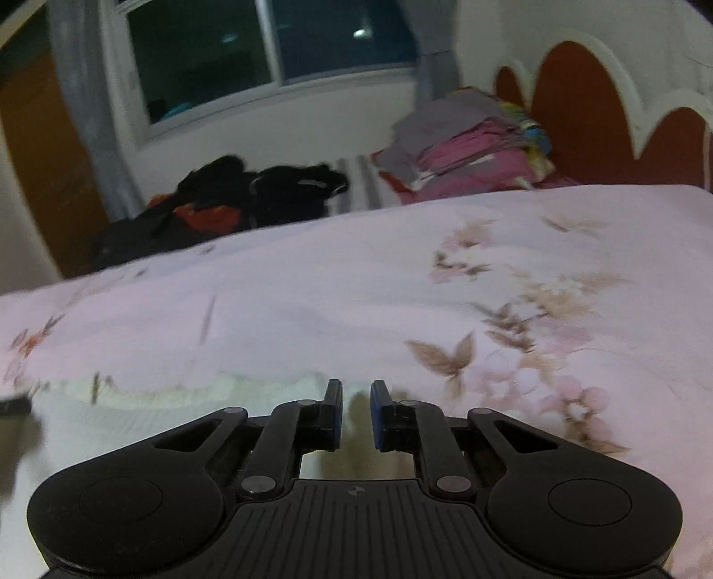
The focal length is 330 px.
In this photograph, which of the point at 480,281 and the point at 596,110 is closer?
the point at 480,281

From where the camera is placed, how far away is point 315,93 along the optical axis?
144.9 centimetres

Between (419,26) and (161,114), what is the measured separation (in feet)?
4.804

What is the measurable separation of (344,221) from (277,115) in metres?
1.493

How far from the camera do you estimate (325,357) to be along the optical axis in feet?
0.761

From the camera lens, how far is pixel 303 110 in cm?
149.2

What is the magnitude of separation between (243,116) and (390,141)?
2.628 feet

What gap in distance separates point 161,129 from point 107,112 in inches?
15.12

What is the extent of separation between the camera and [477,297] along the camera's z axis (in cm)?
25.7

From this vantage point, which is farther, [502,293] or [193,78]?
[193,78]

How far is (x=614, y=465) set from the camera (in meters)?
0.051

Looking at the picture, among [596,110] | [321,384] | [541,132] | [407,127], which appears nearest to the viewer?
[321,384]

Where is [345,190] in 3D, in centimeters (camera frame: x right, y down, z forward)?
(-4.1, -44.7, 121.2)

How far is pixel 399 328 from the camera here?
247mm

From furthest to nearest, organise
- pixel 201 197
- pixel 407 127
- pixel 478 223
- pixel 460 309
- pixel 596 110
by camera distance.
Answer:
1. pixel 407 127
2. pixel 201 197
3. pixel 596 110
4. pixel 478 223
5. pixel 460 309

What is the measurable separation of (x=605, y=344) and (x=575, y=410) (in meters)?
0.068

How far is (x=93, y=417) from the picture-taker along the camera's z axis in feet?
0.673

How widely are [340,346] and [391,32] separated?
1.802 metres

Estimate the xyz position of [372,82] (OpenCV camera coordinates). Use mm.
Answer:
(85, -1173, 1435)

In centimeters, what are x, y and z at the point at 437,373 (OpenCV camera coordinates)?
(5.3, 4.3, 21.3)

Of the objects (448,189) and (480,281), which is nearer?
(480,281)

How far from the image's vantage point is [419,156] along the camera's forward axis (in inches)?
44.45

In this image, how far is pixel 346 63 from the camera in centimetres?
138.7
